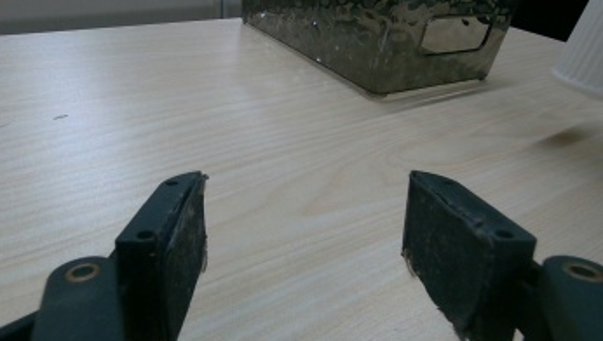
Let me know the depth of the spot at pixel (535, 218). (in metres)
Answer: around 0.215 m
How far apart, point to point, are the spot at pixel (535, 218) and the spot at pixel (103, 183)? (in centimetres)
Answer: around 23.3 cm
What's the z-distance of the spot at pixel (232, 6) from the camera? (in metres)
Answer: around 1.598 m
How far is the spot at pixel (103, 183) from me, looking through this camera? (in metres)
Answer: around 0.192 m
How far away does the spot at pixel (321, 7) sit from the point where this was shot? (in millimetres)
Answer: around 338 mm
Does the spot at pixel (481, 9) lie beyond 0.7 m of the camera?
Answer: nope
